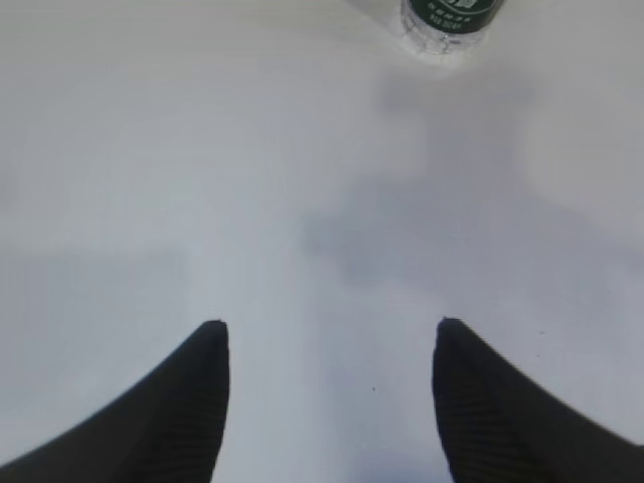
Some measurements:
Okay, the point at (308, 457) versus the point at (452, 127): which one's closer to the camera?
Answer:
The point at (308, 457)
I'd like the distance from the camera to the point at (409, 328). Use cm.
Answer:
Roughly 28.9 centimetres
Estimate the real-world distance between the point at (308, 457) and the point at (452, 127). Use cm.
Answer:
Roughly 21.6 centimetres
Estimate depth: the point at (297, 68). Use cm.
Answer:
Roughly 32.0 centimetres
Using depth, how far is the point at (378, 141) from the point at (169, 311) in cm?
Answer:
Roughly 16.2 centimetres
